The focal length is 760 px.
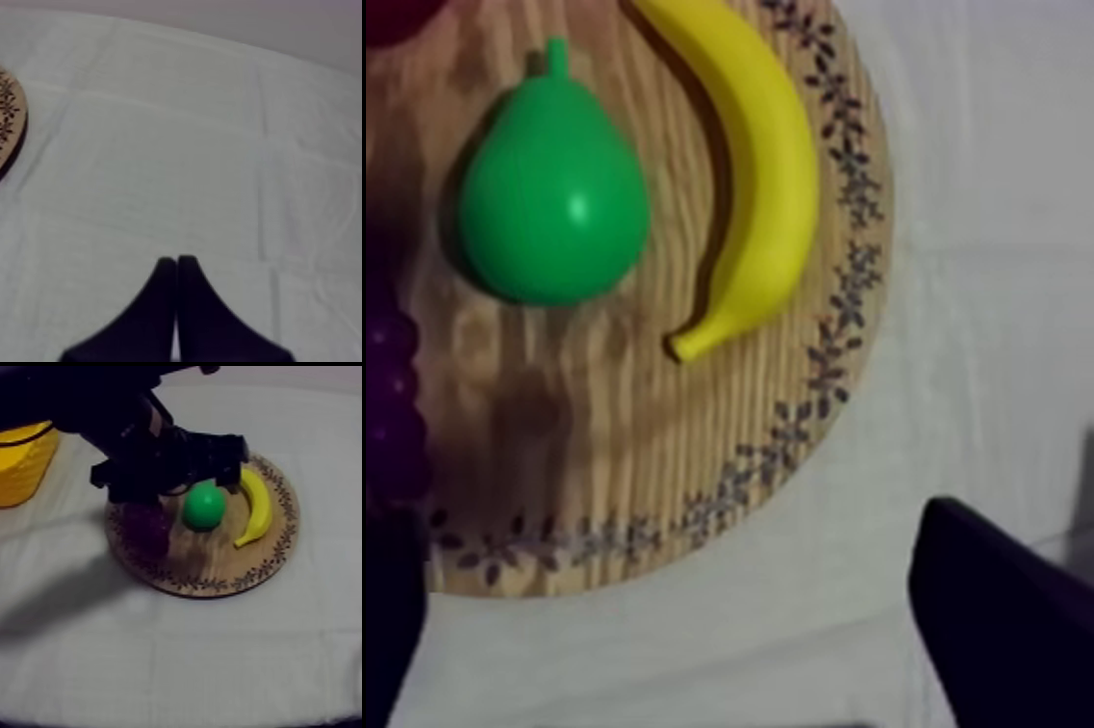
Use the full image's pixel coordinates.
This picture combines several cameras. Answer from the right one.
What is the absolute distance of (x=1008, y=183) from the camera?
1.327 ft

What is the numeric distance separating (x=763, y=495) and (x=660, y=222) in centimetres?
12.3

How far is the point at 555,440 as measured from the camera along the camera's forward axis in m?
0.291

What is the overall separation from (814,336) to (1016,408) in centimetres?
15.5

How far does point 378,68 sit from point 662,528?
0.219 meters

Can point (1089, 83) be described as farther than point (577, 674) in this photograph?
Yes

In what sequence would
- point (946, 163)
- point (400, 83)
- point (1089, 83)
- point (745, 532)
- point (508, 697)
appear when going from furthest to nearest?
point (1089, 83)
point (946, 163)
point (745, 532)
point (508, 697)
point (400, 83)

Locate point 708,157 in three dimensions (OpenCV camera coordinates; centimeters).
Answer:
(-0.8, -8.8, 31.8)

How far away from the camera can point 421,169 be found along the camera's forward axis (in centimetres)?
26.6

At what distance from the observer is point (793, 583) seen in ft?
1.152

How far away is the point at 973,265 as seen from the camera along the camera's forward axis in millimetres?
394

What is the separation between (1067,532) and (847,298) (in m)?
0.235

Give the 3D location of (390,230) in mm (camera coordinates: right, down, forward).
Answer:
(-127, -51, 262)

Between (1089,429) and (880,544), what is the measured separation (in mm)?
177

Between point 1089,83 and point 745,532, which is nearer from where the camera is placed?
point 745,532

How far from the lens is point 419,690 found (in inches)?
10.87

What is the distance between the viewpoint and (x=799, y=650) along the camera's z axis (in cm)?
35.4

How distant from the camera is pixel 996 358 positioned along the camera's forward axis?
405 millimetres

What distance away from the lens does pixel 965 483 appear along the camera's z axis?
1.308ft

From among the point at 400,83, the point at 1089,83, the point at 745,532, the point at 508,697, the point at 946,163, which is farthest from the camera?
the point at 1089,83

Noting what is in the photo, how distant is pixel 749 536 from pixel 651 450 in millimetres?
68

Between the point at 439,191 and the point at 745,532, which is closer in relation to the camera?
the point at 439,191

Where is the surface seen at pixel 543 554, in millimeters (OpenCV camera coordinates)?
(-72, 75, 286)
